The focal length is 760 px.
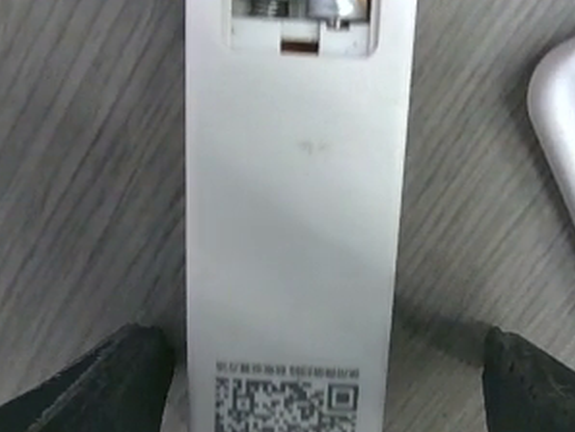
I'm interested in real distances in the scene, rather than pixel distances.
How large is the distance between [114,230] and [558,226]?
0.085 meters

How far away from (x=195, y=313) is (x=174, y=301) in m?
0.024

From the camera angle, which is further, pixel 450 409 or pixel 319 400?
pixel 450 409

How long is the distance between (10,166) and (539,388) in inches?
4.03

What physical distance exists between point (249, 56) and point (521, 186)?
0.192ft

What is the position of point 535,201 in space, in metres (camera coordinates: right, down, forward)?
(0.047, -0.003, 0.142)

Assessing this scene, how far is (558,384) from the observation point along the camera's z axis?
0.105 m

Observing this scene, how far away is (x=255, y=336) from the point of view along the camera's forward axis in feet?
0.420

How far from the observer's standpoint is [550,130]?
12.6 cm

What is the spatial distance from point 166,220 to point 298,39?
0.155 ft

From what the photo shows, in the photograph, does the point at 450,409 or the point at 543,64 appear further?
the point at 450,409

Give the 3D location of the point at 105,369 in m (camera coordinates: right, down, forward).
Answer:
(-0.028, 0.024, 0.118)

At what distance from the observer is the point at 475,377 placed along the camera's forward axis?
5.97 inches

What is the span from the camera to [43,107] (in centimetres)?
14.3

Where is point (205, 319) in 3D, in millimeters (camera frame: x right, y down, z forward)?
(-14, 17, 128)

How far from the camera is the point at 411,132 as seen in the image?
0.140m

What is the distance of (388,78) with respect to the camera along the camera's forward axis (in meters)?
0.117

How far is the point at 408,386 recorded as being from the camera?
0.502ft

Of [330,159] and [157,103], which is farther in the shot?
[157,103]

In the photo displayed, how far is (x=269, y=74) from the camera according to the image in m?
0.118
